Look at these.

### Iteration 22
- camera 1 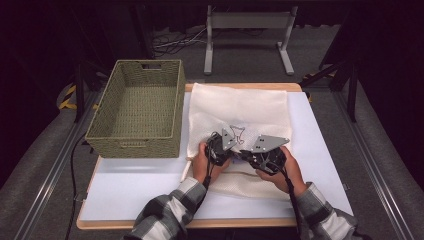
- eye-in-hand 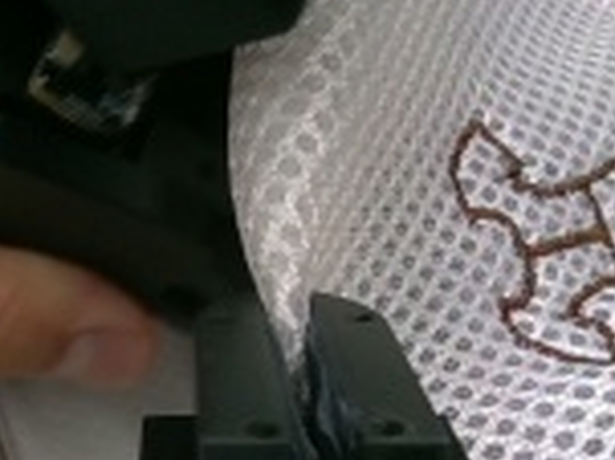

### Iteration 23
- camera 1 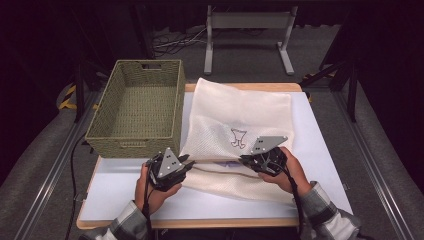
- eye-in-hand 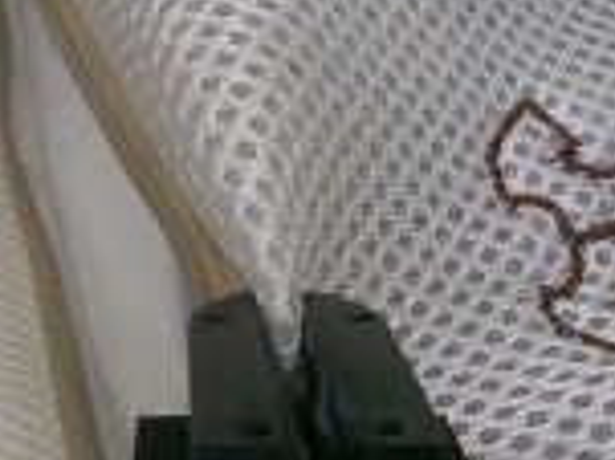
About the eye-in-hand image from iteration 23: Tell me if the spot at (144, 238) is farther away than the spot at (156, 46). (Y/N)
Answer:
Y
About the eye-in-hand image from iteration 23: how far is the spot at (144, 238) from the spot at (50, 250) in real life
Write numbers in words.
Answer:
Thirty-six millimetres
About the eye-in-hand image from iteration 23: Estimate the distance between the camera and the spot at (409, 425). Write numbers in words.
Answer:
Seventy-nine millimetres
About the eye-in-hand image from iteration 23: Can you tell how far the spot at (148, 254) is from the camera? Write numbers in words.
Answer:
One hundred sixty millimetres
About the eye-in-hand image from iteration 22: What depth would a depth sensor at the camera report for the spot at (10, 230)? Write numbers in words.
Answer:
One hundred twenty-two millimetres
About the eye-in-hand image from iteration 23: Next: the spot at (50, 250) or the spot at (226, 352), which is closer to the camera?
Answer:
The spot at (226, 352)
